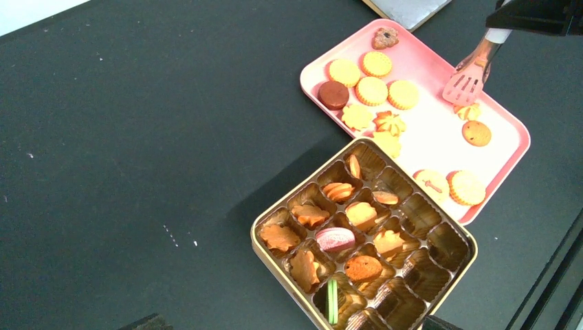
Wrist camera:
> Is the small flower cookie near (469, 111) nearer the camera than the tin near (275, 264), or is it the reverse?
the tin
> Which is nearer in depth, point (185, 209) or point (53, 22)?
point (185, 209)
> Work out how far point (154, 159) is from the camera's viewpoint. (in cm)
~36.8 centimeters
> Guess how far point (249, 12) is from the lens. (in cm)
~48.0 centimeters
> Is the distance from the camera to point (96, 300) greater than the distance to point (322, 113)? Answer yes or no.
no
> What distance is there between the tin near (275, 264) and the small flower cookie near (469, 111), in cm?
~36.8 centimeters
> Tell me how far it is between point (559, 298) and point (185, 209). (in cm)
~46.3 centimeters
